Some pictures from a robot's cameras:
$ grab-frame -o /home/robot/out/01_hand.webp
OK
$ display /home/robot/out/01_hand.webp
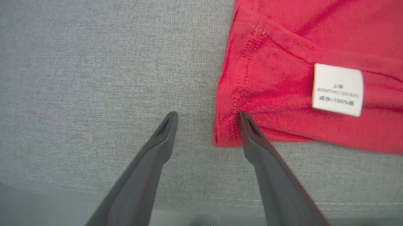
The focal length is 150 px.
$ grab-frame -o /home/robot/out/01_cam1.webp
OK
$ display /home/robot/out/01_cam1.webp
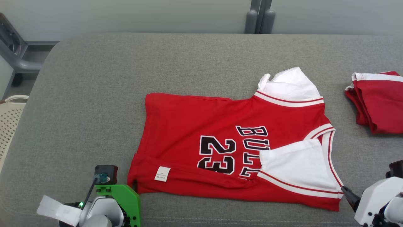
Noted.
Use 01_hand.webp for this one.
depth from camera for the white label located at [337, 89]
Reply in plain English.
Close to 9.2 cm.
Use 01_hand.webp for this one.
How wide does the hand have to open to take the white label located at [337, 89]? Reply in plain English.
3.0 cm
